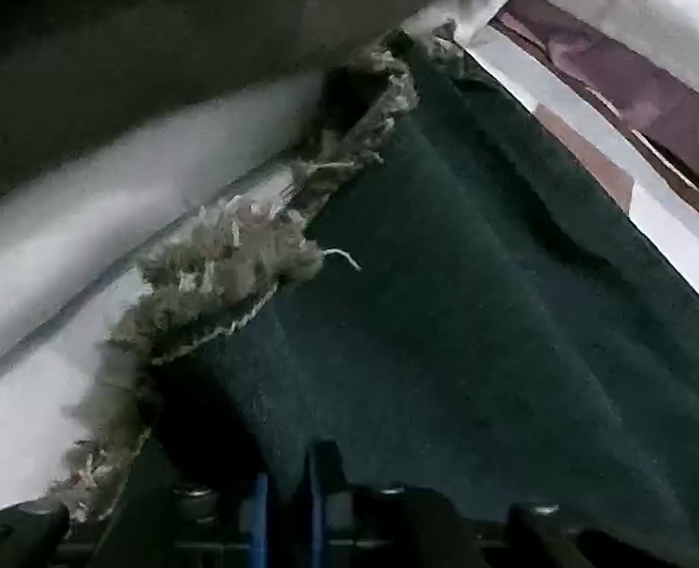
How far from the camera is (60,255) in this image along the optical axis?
0.143 meters

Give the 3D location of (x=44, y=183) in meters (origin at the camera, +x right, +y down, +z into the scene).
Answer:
(-0.060, -0.020, 0.130)

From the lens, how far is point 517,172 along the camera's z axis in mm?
268

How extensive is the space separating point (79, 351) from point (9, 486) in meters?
0.040

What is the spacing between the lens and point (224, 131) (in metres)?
0.178

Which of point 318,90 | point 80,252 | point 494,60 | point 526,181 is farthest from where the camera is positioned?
point 494,60

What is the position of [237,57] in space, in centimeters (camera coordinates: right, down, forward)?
(-2.4, -5.1, 15.0)

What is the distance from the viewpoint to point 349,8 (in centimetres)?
17.8

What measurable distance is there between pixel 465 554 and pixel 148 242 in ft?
0.456

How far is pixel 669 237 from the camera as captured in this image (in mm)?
344

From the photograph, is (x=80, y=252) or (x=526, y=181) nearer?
(x=80, y=252)

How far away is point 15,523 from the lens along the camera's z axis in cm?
8.5

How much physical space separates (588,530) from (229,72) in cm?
11.9

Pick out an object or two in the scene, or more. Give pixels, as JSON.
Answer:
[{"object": "dark green garment", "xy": [539, 350]}]

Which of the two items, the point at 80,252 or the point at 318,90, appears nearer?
the point at 80,252

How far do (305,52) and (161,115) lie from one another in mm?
44

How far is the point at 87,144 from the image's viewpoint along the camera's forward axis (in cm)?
12.8

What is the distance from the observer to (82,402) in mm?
162
